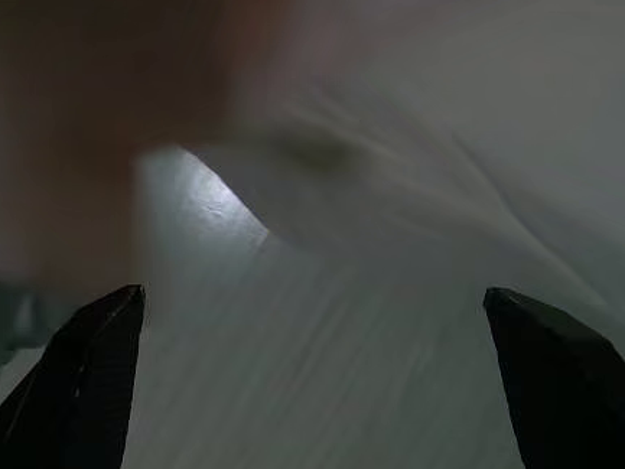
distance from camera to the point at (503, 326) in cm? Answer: 10.8 centimeters
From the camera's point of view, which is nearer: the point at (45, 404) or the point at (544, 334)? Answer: The point at (45, 404)
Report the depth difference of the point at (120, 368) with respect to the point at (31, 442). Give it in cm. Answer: 2.4 centimeters
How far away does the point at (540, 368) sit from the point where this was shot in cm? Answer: 9.4 centimeters
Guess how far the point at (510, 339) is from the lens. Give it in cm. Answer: 10.5 centimeters
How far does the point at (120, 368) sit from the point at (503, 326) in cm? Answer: 6.7 centimeters
